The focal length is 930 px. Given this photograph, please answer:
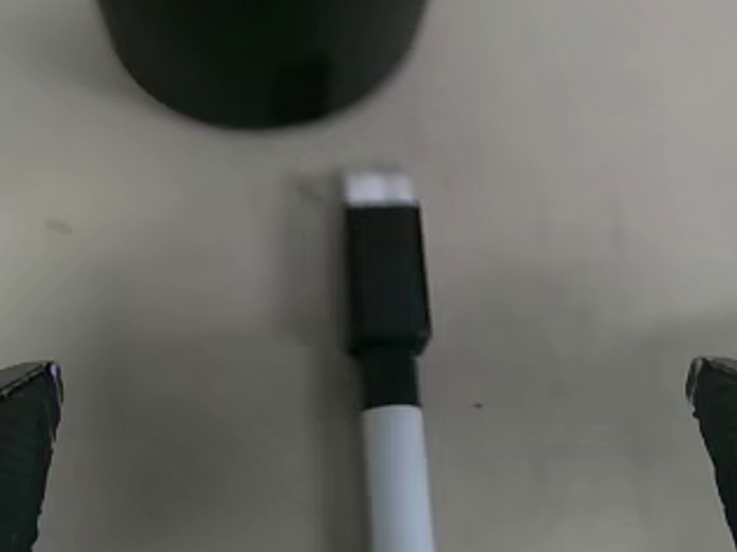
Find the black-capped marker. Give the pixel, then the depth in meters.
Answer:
(396, 518), 0.145 meters

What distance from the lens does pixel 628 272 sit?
0.174 metres

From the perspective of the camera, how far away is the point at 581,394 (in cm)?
16.2

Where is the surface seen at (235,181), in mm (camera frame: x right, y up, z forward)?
(-25, 18, 175)

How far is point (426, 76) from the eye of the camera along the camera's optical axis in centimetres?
18.9

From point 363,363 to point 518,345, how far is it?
0.030m

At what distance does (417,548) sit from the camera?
143mm

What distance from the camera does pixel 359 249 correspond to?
158mm

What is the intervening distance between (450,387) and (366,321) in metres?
0.021

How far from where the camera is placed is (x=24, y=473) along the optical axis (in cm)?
8.8

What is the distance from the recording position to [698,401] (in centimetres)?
10.6

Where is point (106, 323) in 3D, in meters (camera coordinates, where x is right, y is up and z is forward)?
(-0.046, -0.009, 0.159)

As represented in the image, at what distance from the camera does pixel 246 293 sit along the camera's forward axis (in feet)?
0.540

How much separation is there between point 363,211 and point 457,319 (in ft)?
0.084

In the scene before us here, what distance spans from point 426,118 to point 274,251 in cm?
4.2
